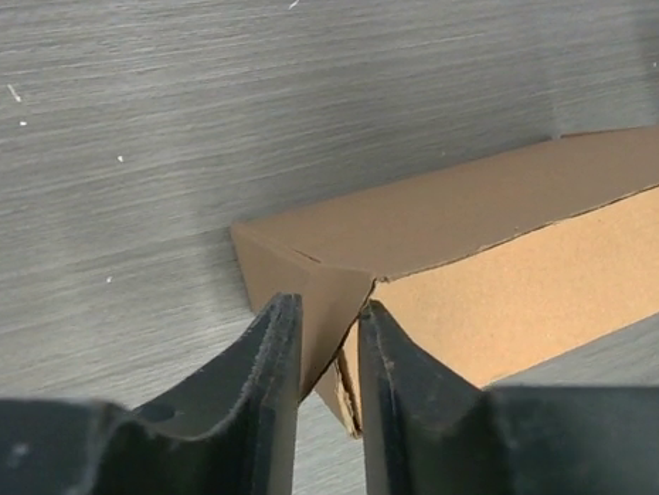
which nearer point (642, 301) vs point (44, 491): point (44, 491)
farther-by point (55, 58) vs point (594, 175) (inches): 2.6
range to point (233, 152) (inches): 14.0
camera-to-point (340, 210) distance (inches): 12.7
